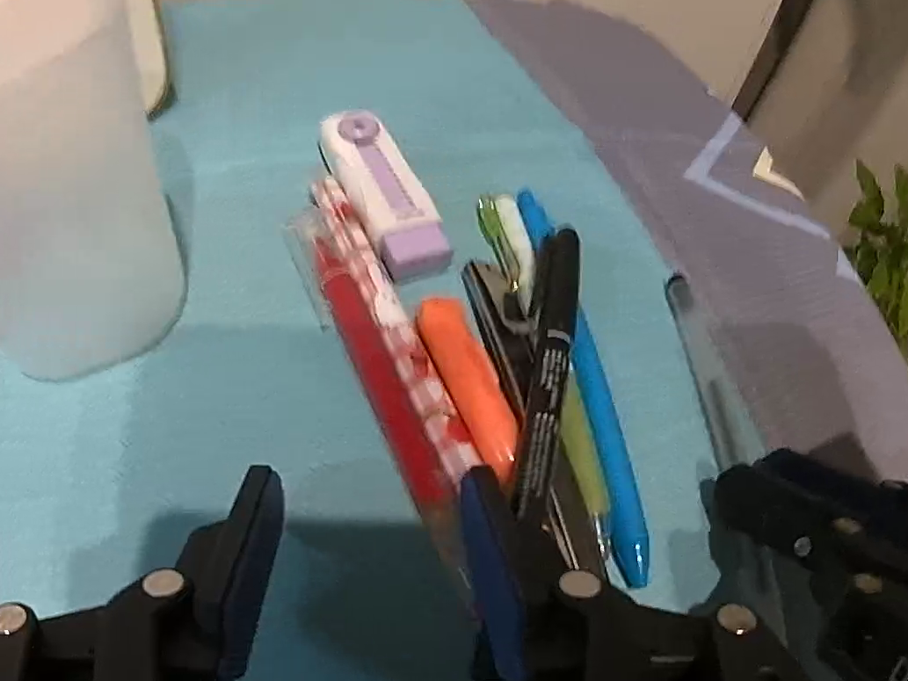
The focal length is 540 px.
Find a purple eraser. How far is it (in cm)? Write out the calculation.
Location: (414, 254)
Endpoints: (382, 260), (449, 244)
Apparent size = sqrt((449 - 382)^2 + (260 - 244)^2) = 69 px
Real size ≈ 2.2 cm
Distance from the camera = focal length * real size / apparent size = 540 * 2.2 / 69 = 17.2 cm
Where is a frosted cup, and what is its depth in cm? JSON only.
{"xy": [3, 135], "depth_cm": 7.7}
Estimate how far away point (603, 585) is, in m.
0.072
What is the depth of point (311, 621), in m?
0.115
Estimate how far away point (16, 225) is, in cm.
9.5
